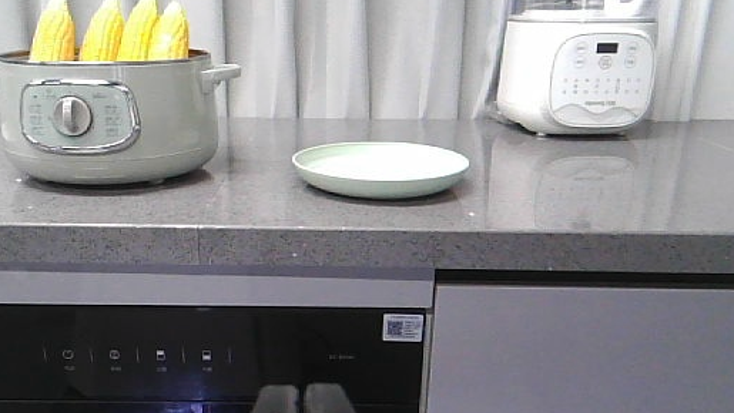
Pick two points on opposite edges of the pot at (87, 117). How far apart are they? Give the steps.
True size ~ 24.0 cm
Endpoints: (1, 118), (216, 116)
Apparent size = sqrt((216 - 1)**2 + (118 - 116)**2) = 215 px
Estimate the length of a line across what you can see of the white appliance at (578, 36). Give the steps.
True size ~ 22.6 cm
Endpoints: (506, 33), (655, 40)
Apparent size = sqrt((655 - 506)**2 + (40 - 33)**2) = 149 px
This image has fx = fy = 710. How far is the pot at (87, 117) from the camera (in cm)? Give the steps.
Depth = focal length * true size / apparent size = 710 * 24.0 / 215 = 79.3 cm
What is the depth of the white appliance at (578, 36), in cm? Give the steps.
Depth = focal length * true size / apparent size = 710 * 22.6 / 149 = 107.7 cm
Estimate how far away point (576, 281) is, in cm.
68.2
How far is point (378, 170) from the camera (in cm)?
89.7
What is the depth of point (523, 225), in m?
0.671
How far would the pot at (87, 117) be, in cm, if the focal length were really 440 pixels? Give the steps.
Depth = focal length * true size / apparent size = 440 * 24.0 / 215 = 49.1 cm
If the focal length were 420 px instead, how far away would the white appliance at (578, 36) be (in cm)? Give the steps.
Depth = focal length * true size / apparent size = 420 * 22.6 / 149 = 63.7 cm
